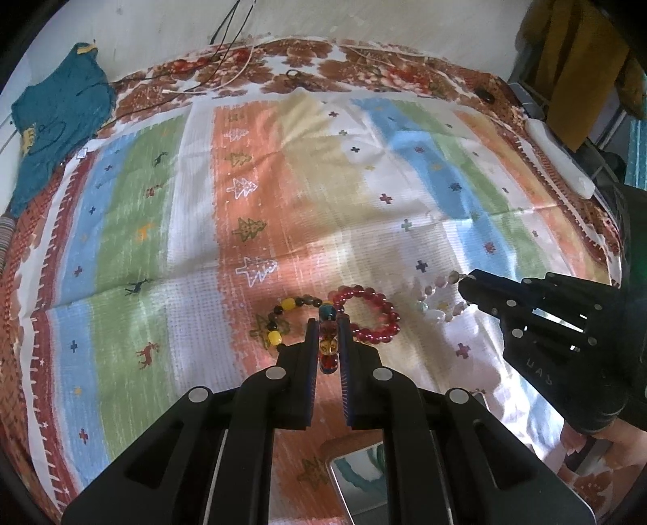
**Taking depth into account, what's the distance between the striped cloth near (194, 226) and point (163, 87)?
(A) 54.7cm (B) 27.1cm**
(A) 54.7cm

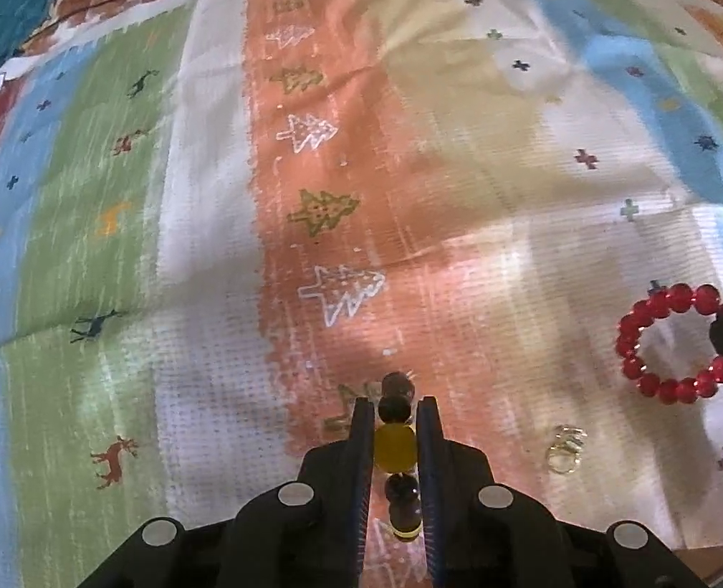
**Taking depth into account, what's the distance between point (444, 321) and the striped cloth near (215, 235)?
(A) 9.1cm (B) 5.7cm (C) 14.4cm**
(C) 14.4cm

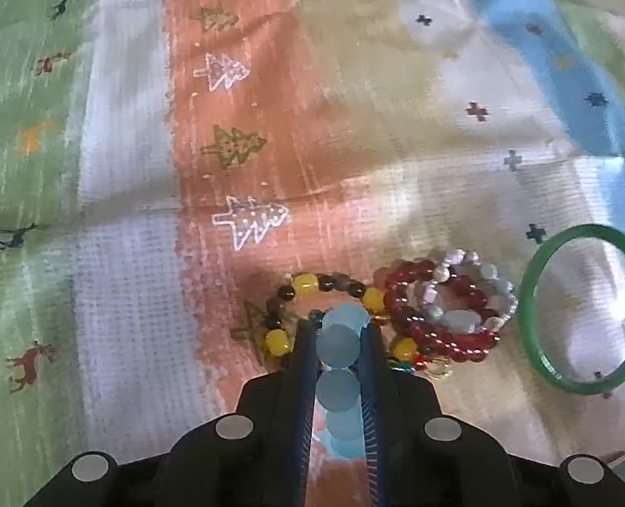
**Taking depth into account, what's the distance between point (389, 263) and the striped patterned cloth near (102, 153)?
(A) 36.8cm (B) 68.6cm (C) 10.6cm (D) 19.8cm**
(D) 19.8cm

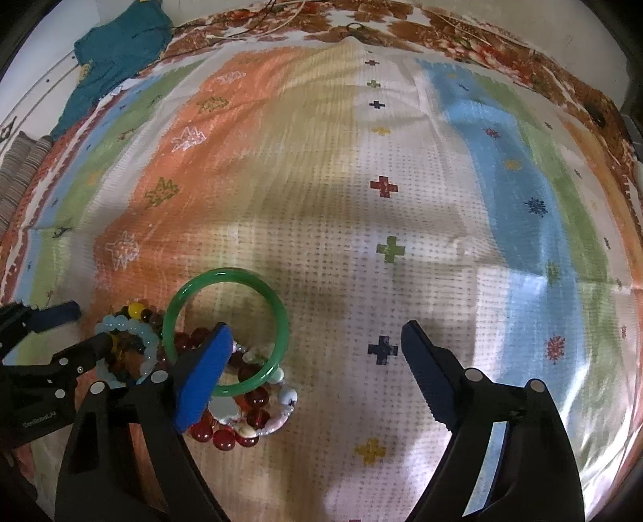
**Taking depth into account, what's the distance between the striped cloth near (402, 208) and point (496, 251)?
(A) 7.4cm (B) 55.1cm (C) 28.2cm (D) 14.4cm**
(A) 7.4cm

